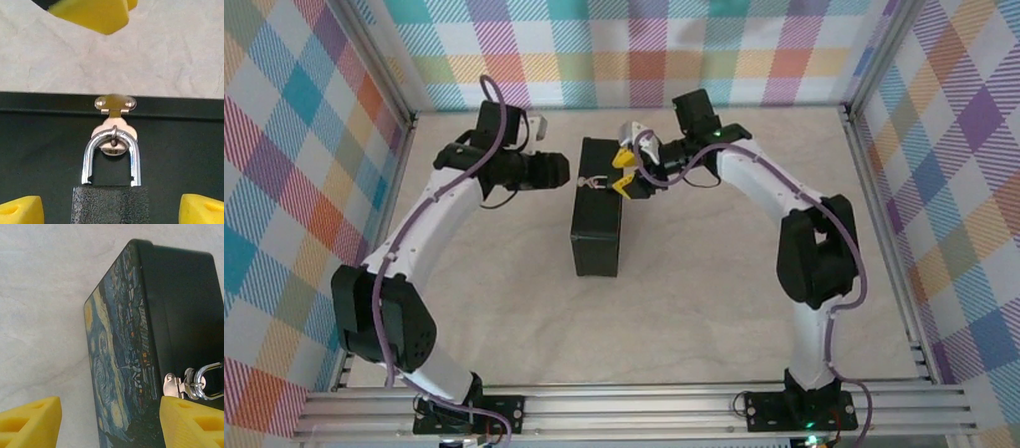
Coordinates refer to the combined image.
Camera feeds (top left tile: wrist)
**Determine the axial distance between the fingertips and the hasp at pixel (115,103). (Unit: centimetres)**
6.4

